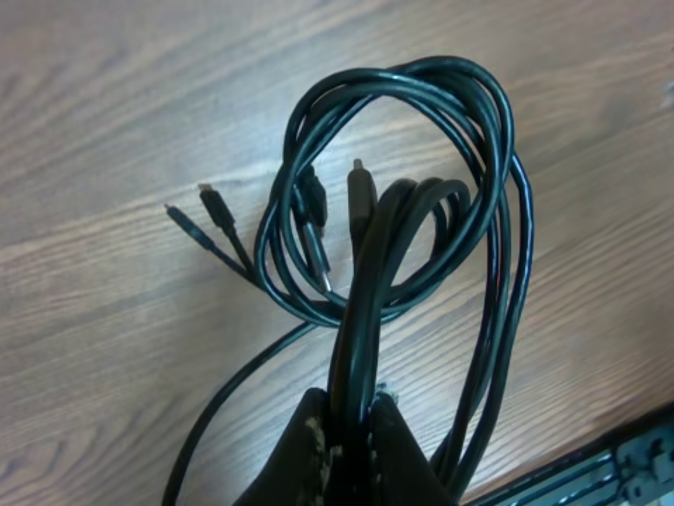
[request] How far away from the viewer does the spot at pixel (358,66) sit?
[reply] 0.406 m
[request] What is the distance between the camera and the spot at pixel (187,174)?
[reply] 0.387 m
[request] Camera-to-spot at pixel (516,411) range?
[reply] 0.439 m
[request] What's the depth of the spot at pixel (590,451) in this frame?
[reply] 0.440 m
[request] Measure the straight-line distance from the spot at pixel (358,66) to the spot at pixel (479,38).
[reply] 0.121 m
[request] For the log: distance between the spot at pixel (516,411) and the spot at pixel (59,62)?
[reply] 0.506 m
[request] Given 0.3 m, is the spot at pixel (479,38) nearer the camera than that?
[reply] no
